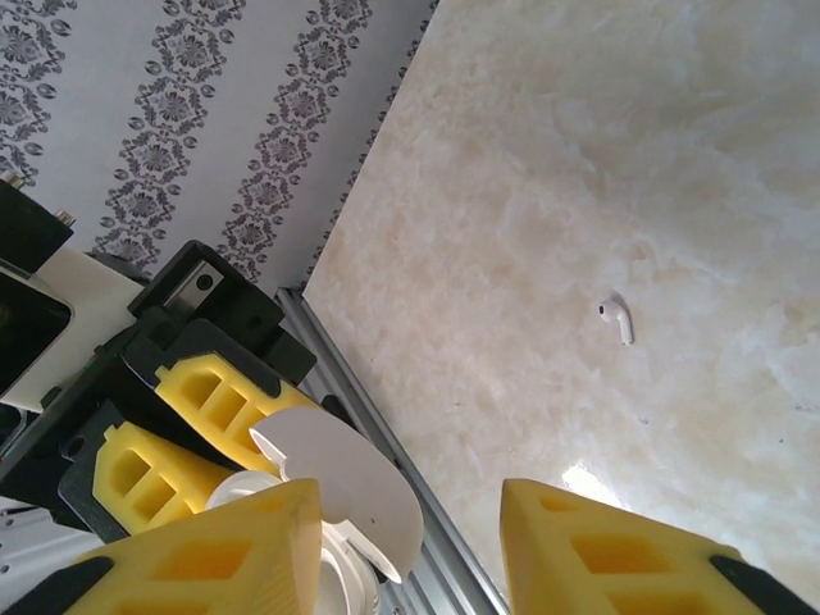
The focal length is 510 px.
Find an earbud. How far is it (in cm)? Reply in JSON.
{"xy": [610, 310], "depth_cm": 34.1}
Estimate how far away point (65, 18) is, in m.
0.460
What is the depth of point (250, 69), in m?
0.559
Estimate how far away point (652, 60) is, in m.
0.351
